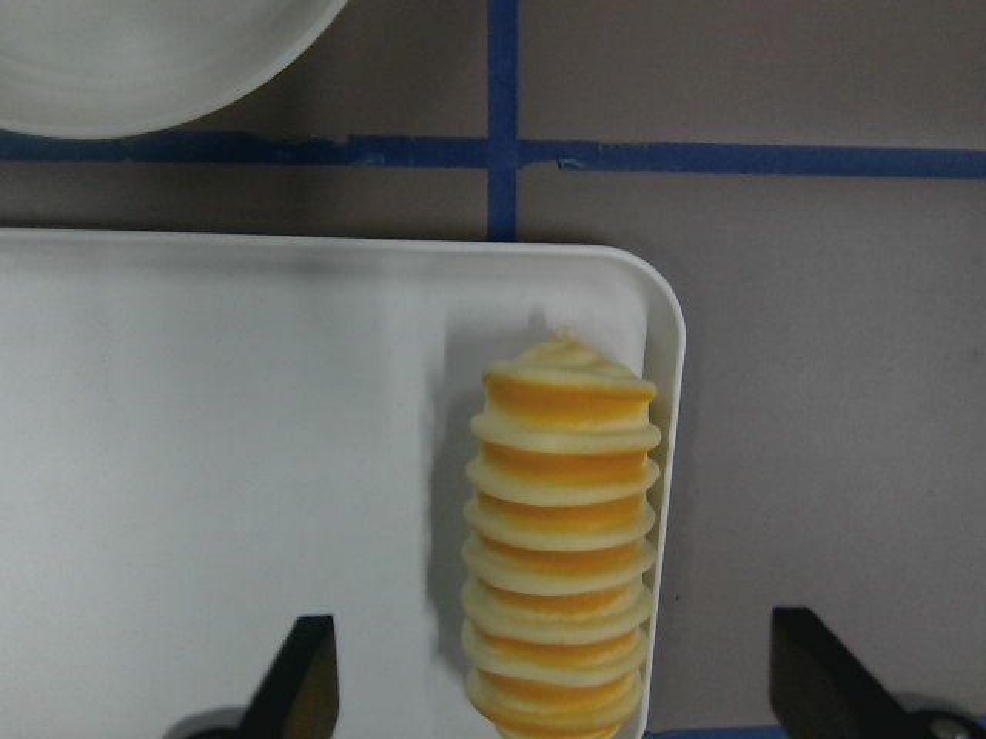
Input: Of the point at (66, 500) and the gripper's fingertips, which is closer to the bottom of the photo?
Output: The gripper's fingertips are nearer the bottom of the photo than the point at (66, 500).
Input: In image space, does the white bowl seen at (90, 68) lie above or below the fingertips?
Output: The white bowl seen at (90, 68) appears above the fingertips in the image.
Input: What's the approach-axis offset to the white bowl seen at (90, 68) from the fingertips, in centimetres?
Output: Estimated 8 cm.
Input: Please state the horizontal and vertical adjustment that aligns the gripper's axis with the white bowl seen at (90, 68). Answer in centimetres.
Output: Shift 14 cm to the left and 14 cm up.
